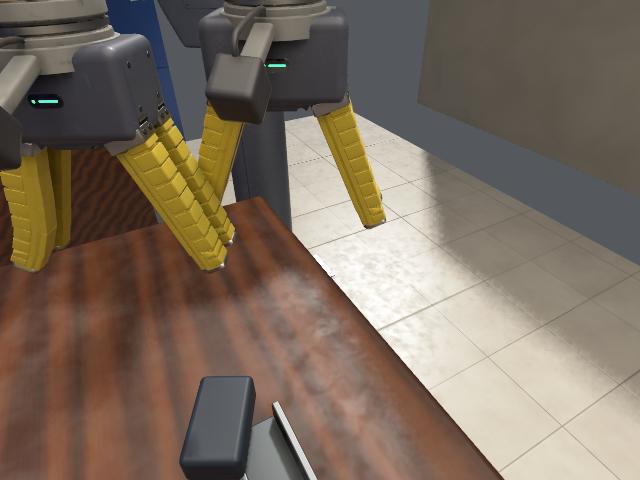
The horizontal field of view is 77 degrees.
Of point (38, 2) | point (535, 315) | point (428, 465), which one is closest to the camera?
point (38, 2)

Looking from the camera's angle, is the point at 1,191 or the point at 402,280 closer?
the point at 1,191

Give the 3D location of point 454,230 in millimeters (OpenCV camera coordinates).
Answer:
(708, -50, 2119)

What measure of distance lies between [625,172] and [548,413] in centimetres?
182.0

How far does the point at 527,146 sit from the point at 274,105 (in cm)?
311.7

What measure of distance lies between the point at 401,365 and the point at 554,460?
3.434 feet

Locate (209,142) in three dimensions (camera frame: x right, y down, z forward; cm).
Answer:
(-7.8, -6.9, 28.3)

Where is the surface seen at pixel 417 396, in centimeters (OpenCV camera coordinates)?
(10.6, 17.1, 43.9)

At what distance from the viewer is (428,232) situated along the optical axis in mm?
2109

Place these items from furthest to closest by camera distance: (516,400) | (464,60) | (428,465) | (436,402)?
1. (464,60)
2. (516,400)
3. (436,402)
4. (428,465)

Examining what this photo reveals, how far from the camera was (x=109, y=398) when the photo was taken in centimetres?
44.3

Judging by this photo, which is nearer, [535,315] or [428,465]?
[428,465]

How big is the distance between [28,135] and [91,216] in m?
1.468

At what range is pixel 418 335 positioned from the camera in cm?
155.9

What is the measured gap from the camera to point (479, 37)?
2.998 meters

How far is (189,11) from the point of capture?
0.764 meters

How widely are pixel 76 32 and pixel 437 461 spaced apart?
435 mm

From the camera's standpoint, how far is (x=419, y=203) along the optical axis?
7.688 feet

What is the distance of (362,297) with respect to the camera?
5.680ft

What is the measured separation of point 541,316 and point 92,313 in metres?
1.631

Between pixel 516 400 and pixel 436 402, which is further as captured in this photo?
pixel 516 400

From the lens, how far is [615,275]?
181.6cm

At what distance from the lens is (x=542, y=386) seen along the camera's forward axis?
1.373m
